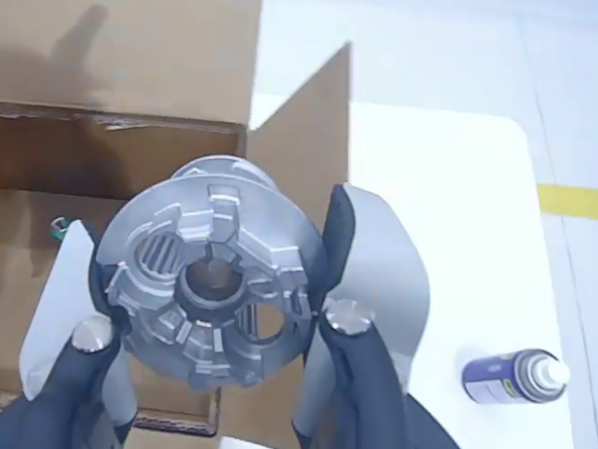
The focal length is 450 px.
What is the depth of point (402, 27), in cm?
142.8
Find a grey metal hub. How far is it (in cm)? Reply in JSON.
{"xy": [209, 291], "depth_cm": 11.1}
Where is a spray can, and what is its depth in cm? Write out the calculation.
Location: (507, 374)
Opposite edges: (514, 352), (516, 403)
Size in the image = √((516 - 514)² + (403 - 352)²) = 51 px
Real size ≈ 4.4 cm
Distance = focal length · real size / size in the image = 450 · 4.4 / 51 = 38.8 cm
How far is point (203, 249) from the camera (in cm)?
10.5
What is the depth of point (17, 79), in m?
0.369
